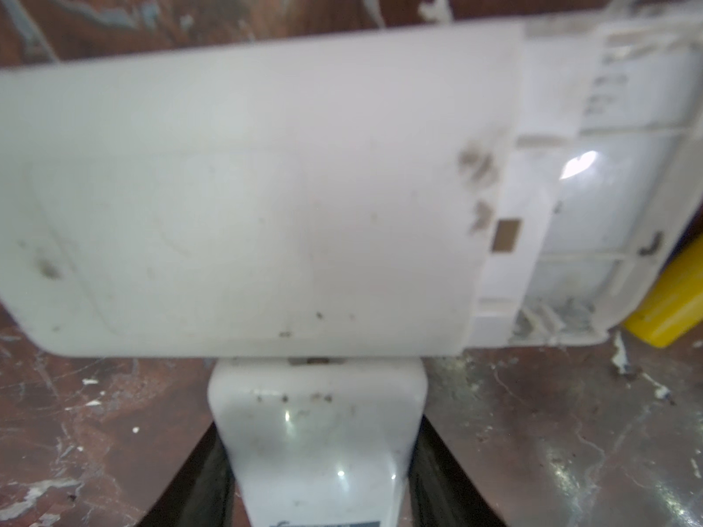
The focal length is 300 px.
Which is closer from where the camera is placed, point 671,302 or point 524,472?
point 671,302

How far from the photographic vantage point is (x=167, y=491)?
0.209 ft

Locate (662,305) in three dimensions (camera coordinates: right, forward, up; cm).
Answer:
(6.6, 7.0, -0.9)

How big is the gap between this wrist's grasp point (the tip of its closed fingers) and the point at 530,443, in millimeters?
73

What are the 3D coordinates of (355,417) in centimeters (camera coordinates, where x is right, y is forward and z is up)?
(0.1, 7.2, -3.5)

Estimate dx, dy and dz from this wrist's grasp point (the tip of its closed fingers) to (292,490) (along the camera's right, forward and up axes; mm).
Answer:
(-9, -7, -12)

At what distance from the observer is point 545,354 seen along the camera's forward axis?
0.087 m

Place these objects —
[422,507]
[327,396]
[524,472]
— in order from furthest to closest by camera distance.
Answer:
[524,472]
[422,507]
[327,396]

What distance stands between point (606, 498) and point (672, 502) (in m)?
0.026

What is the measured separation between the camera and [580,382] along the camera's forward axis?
9.3 centimetres

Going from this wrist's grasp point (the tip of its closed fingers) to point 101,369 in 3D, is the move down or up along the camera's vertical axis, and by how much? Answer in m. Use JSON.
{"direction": "up", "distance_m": 0.020}

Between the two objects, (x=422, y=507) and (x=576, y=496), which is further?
(x=576, y=496)

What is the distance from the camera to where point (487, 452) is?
112 mm

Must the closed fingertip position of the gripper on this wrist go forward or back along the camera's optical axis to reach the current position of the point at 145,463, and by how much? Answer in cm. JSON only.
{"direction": "forward", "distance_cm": 2.0}

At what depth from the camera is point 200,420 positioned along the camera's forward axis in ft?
0.327

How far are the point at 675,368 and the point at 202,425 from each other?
146mm

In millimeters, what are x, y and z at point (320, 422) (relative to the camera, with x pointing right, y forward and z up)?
(-8, 72, -36)

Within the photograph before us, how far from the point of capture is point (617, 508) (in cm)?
13.5

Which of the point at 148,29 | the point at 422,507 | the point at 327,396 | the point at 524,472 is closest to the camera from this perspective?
the point at 148,29

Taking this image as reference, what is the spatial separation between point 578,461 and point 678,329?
0.072m

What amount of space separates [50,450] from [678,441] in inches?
9.07

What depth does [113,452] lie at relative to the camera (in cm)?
11.0

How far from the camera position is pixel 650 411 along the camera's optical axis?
100 mm

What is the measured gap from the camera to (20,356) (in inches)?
3.24

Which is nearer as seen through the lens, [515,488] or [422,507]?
[422,507]

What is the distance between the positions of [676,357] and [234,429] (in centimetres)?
12.0
